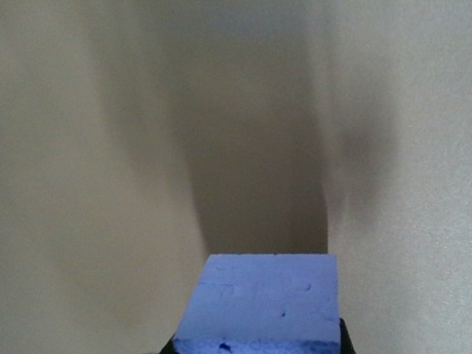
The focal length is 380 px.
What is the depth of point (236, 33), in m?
0.17
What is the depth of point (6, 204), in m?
0.24
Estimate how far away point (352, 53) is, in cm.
16.7
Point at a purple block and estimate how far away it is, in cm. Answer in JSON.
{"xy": [256, 342], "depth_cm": 11.9}
